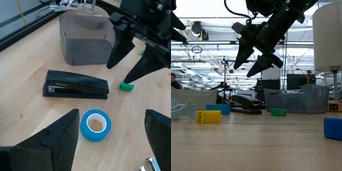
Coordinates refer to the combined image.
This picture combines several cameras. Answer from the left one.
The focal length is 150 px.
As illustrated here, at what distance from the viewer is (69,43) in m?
0.386

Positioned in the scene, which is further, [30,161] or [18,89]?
[18,89]

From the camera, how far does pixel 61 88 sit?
363 mm

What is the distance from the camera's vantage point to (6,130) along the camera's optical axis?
11.69 inches

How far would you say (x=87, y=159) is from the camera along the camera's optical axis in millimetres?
288

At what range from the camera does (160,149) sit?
81 mm

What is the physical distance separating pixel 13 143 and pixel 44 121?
0.066m

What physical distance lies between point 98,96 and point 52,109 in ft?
0.376

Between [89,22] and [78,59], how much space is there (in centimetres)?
17.2

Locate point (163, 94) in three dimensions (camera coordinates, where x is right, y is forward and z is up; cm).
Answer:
(23.1, 43.7, -2.7)

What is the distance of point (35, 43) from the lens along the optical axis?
0.469 meters

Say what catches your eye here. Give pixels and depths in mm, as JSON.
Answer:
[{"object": "black stapler", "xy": [76, 89], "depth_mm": 351}]

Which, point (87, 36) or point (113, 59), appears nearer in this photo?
point (113, 59)

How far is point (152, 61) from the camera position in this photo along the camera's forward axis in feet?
0.812

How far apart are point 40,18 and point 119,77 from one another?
13.11 inches

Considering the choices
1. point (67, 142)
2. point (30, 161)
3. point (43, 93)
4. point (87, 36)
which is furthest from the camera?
point (87, 36)

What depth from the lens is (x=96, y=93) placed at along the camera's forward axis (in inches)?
14.75

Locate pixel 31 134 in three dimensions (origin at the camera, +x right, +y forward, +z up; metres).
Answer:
(-0.103, 0.301, -0.093)
